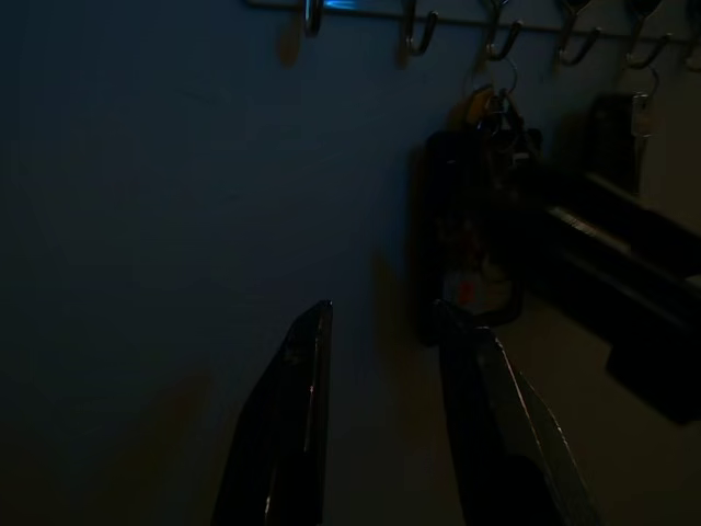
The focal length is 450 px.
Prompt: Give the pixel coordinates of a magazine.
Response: I can't see the magazine here.

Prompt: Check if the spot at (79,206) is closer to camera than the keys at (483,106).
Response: yes

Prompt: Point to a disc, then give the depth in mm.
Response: I can't find the disc in this picture.

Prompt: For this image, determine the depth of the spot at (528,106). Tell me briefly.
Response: About 208 mm from the camera.

